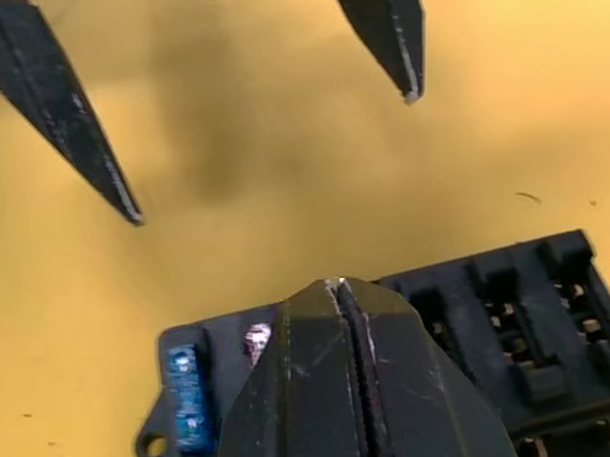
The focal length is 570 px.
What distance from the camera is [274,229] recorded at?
0.500 ft

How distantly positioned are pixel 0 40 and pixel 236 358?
8.3 centimetres

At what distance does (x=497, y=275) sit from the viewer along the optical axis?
116 millimetres

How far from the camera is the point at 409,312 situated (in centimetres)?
8.3

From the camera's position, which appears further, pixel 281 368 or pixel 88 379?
pixel 88 379

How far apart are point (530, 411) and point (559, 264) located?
3.0 centimetres

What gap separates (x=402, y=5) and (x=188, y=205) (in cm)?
7.4

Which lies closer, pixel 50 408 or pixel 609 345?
pixel 609 345

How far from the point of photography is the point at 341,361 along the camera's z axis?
0.07 m

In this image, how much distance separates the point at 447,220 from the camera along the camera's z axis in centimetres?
15.2

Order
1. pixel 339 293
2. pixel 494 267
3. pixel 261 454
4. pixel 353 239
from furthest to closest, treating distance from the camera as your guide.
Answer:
pixel 353 239
pixel 494 267
pixel 339 293
pixel 261 454

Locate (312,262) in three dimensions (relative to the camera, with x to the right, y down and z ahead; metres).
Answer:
(0.002, 0.009, 0.147)

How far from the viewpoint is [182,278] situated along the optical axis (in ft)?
0.48

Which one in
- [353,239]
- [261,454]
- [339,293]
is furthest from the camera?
[353,239]

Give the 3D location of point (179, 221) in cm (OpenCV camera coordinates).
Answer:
(-3.4, -0.2, 15.4)

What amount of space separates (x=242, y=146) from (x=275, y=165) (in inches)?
0.48

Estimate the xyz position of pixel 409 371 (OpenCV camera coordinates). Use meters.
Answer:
(0.013, 0.017, 0.069)

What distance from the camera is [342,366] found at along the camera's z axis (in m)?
0.07

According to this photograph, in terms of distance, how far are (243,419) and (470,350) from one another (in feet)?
0.19

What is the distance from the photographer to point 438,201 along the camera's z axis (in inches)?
6.10

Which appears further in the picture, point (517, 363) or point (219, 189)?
point (219, 189)

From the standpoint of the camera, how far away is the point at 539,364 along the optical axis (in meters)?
0.11
